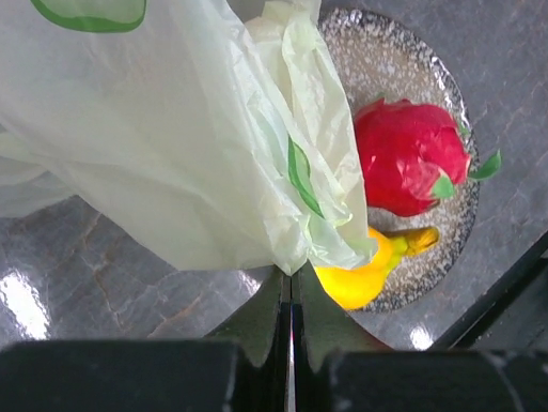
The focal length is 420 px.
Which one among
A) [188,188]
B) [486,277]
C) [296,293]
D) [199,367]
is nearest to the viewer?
[199,367]

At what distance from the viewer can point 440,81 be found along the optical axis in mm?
424

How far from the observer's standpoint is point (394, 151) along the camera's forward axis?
0.298 m

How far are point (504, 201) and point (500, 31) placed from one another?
207 mm

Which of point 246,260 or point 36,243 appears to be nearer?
point 246,260

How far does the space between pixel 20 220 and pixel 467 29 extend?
480 mm

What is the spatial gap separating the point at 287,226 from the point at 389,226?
287mm

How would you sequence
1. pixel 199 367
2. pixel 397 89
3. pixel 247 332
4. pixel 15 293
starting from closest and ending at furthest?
pixel 199 367, pixel 247 332, pixel 15 293, pixel 397 89

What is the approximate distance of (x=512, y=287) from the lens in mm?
494

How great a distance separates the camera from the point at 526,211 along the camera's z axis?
1.648 feet

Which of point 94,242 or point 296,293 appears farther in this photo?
point 94,242

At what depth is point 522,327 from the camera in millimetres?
488

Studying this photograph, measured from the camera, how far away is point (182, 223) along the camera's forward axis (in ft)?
0.482

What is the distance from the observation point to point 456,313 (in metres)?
0.444

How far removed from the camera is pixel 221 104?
123mm

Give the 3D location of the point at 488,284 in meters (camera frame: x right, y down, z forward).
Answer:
(0.248, 0.090, 0.468)

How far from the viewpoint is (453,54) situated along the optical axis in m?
0.457

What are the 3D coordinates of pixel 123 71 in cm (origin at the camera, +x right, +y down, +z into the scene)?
(-4.7, -4.3, 13.5)

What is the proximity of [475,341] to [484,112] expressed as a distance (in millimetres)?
263

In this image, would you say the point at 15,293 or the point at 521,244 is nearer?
the point at 15,293

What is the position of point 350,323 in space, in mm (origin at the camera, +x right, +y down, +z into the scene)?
(17, 25, 89)

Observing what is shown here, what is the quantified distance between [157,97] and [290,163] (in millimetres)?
46

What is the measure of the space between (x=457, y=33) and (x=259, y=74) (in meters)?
0.429
